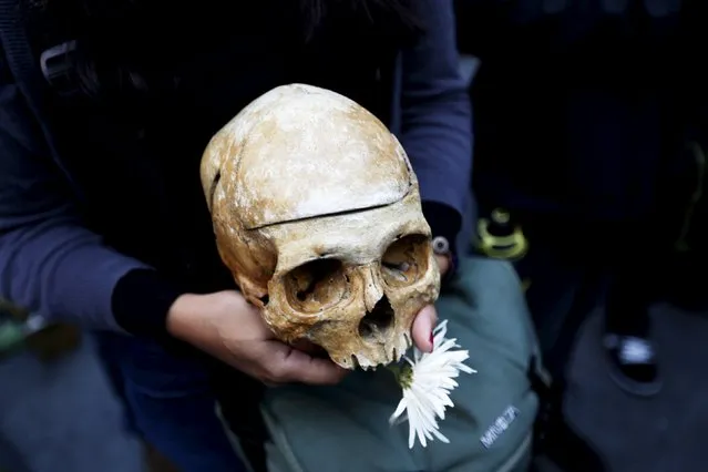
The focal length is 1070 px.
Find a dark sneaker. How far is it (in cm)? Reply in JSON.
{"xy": [633, 365], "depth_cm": 203.8}
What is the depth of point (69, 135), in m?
1.08
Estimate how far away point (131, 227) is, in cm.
116.0
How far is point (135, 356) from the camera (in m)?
1.27
